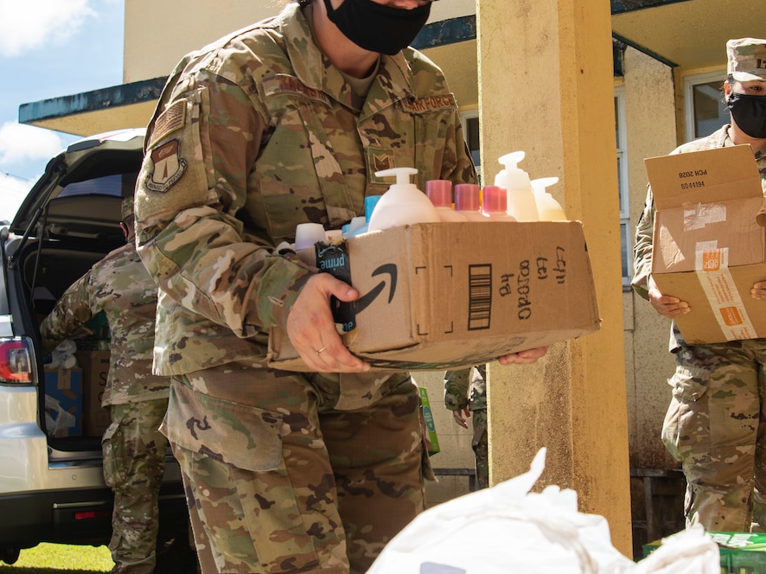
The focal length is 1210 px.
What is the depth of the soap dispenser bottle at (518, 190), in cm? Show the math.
Edge pixels: (505, 154), (522, 221)
Actual span: about 14.9 cm
Span in the image = sqrt((522 - 505)^2 + (221 - 154)^2) = 69 px
Depth = focal length * actual span / span in the image = 1210 * 14.9 / 69 = 261.3 cm
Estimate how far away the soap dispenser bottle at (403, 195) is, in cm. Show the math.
Edge pixels: (369, 218), (438, 218)
Actual span: about 12.8 cm
Span in the image = 438 - 369 = 69 px
Depth = focal length * actual span / span in the image = 1210 * 12.8 / 69 = 224.5 cm
